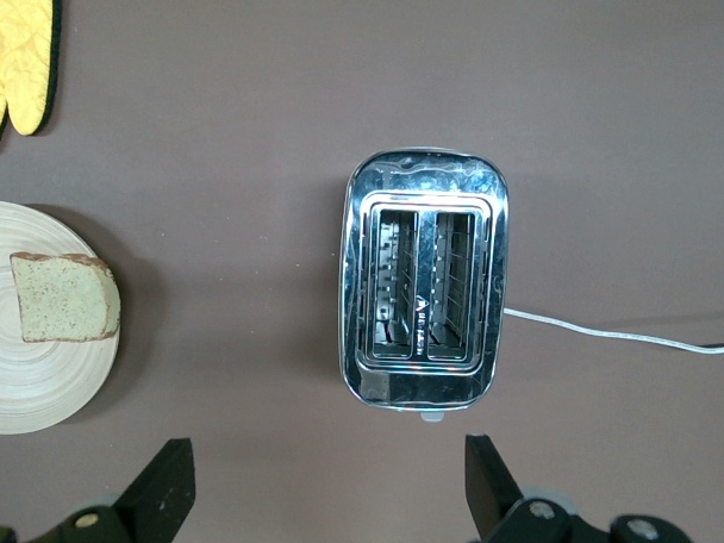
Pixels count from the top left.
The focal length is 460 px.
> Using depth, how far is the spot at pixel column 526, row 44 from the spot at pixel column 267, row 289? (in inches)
18.0 in.
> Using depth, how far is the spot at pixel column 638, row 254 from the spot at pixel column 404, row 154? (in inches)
15.2 in.
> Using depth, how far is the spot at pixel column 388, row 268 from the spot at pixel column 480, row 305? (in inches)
4.7 in.
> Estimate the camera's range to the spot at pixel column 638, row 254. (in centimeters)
60.8 cm.
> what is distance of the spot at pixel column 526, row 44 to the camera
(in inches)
22.9 in.
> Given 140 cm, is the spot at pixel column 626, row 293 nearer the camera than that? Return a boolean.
True
